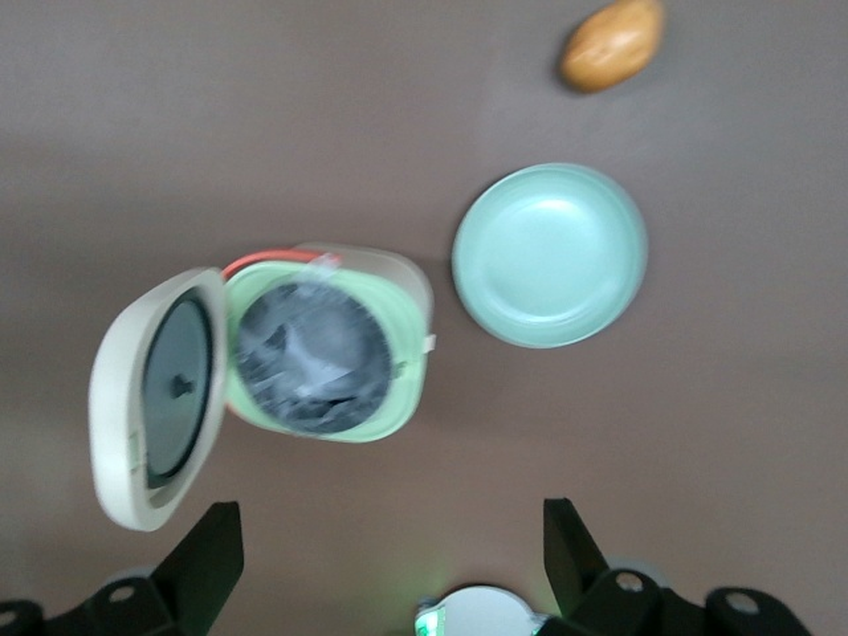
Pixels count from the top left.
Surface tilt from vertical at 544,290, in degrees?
87 degrees
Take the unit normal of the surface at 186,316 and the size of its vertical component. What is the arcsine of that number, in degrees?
3 degrees
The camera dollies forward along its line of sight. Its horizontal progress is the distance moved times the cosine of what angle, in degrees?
72 degrees
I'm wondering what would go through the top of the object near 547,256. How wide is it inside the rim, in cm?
19 cm
